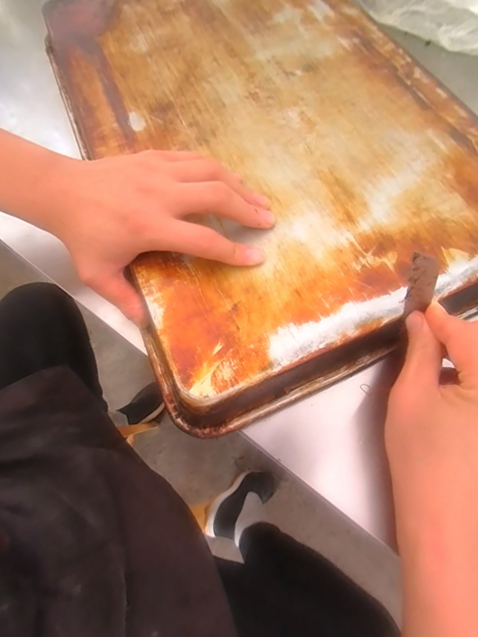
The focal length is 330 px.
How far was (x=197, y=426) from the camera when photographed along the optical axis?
0.253 m

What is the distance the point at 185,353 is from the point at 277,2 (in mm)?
474

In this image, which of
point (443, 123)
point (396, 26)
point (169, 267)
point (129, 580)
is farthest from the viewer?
point (396, 26)

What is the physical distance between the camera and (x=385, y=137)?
12.16 inches

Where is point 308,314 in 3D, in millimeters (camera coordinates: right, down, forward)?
(53, -3, 243)

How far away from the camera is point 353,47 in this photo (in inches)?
14.66

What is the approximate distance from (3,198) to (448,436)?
1.124 ft

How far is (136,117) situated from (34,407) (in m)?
0.430

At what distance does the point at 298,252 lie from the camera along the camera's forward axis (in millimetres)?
264

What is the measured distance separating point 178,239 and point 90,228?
70mm

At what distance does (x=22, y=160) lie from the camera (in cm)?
26.3

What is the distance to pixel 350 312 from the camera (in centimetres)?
24.1

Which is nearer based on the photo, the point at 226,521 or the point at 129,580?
the point at 129,580

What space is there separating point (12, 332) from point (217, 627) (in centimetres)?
51.8

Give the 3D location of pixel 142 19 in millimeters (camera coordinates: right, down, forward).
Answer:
(-116, -368, 418)

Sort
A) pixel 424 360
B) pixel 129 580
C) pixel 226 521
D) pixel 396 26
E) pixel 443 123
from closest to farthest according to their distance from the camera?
pixel 424 360, pixel 443 123, pixel 129 580, pixel 396 26, pixel 226 521

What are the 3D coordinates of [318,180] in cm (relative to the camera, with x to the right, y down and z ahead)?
(7.3, -12.6, 29.4)

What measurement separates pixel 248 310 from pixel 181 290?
0.055m

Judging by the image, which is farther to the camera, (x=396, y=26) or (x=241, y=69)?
(x=396, y=26)

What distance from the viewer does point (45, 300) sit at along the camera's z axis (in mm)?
617

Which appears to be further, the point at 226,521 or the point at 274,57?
the point at 226,521

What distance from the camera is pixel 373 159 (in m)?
0.299

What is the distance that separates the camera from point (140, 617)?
0.384m
